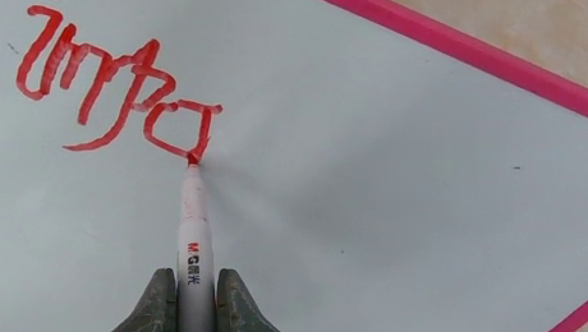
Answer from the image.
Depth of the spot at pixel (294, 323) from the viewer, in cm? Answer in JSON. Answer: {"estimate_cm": 23}
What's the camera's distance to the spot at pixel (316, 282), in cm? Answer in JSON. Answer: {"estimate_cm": 21}
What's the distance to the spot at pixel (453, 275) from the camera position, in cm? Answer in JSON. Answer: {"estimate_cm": 20}
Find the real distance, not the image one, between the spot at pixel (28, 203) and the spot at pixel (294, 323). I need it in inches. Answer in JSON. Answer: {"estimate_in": 5}
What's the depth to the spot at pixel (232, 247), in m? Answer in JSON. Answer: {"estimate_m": 0.21}
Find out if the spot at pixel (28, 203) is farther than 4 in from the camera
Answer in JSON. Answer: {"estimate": true}
